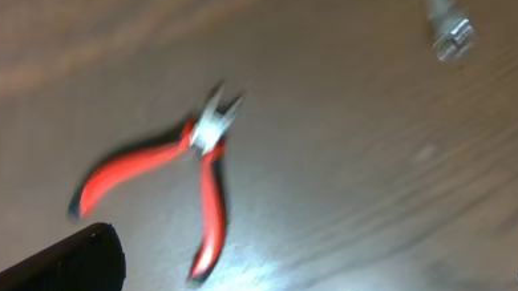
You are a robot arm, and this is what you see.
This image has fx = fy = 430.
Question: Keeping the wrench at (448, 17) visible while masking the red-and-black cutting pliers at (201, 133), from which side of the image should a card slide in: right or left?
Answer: left

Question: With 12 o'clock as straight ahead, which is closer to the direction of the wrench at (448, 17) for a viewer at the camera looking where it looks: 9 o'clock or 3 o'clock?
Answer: 3 o'clock

